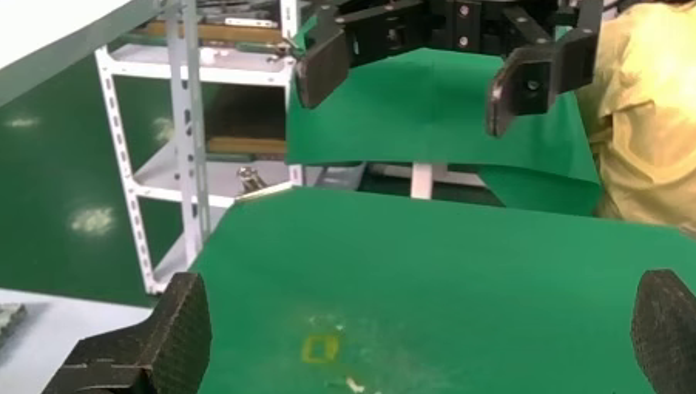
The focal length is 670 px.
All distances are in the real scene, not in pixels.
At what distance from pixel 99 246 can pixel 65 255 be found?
0.361ft

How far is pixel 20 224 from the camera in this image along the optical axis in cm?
237.5

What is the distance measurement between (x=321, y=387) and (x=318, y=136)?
105.9 cm

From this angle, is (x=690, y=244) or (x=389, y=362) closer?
(x=389, y=362)

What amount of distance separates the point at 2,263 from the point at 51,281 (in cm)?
20.8

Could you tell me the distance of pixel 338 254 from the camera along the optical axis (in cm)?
73.5

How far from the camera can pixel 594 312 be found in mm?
663

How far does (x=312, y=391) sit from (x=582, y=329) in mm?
274

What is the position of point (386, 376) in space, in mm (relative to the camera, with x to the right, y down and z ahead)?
(34, 157, 576)

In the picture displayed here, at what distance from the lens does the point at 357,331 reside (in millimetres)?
625

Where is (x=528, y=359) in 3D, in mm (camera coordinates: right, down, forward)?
(166, 149, 601)

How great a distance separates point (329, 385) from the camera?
1.850 ft

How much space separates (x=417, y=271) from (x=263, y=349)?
19.9 cm

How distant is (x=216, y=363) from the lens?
22.88 inches

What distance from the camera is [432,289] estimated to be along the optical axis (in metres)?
0.687

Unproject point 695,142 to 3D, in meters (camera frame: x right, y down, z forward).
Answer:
(0.758, -0.117, 1.445)

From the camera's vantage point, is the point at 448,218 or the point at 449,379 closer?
the point at 449,379

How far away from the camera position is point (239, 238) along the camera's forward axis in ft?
2.462

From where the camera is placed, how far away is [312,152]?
1.594 meters

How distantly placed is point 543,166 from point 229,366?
1083mm
